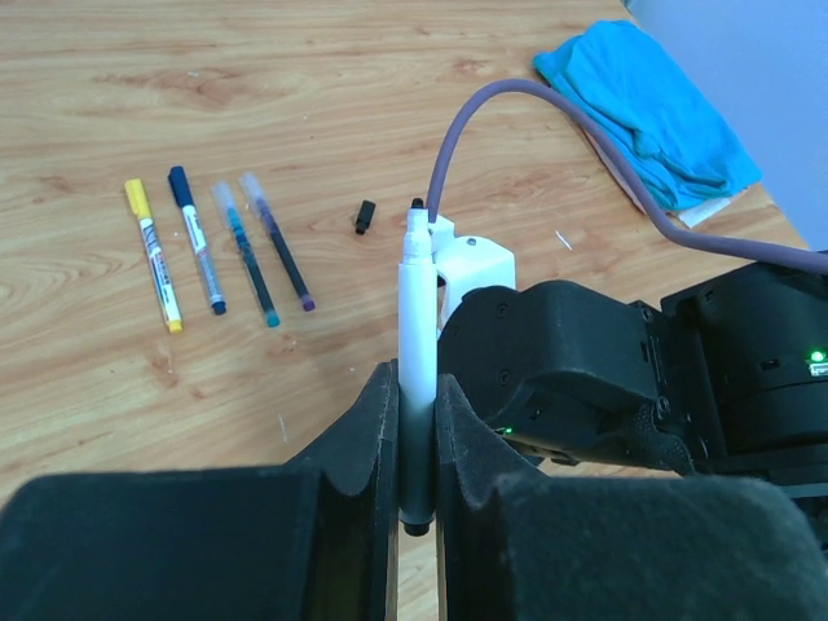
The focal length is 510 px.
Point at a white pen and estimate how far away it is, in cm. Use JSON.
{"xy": [418, 271], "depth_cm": 11.3}
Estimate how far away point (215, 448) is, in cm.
35.6
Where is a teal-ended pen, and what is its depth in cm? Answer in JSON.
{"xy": [223, 194], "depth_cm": 44.1}
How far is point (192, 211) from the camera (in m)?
0.418
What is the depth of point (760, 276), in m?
0.186
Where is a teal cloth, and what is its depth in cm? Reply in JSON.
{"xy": [611, 70], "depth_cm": 63.9}
